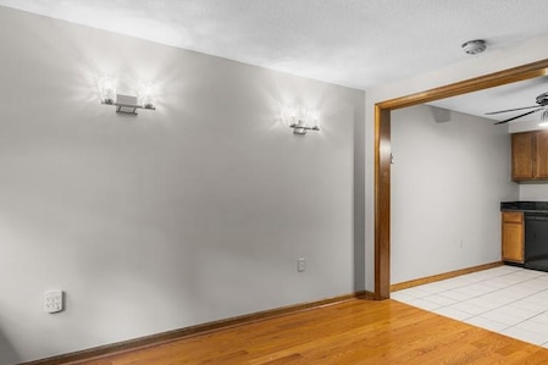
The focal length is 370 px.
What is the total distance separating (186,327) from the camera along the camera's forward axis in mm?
3024

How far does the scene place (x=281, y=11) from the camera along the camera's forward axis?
8.24 feet

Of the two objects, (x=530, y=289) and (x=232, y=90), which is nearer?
(x=232, y=90)

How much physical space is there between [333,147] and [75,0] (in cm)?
261

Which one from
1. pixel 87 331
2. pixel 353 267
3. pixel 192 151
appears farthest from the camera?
pixel 353 267

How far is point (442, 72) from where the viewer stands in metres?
3.56

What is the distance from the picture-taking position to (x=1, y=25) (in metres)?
2.43

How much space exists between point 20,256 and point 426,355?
9.51 ft

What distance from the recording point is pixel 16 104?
8.05 ft

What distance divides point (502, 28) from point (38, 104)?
10.7 feet

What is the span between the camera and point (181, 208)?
3.04 m

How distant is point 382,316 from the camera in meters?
3.54

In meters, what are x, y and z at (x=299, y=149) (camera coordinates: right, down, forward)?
(0.26, -0.32, 3.77)

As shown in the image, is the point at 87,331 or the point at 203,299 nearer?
the point at 87,331

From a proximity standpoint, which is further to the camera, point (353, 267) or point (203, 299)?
point (353, 267)

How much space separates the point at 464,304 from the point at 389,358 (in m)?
1.76

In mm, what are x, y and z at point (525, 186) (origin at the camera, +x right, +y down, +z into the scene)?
(4231, 73, 6335)

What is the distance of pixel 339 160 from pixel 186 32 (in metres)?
2.05

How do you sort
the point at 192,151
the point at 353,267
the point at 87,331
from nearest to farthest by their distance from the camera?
the point at 87,331 < the point at 192,151 < the point at 353,267

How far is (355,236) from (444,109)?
235cm

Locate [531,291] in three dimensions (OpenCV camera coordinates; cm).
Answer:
(311, 132, 447)

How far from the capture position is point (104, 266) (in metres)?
2.69

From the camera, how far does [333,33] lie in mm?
2849
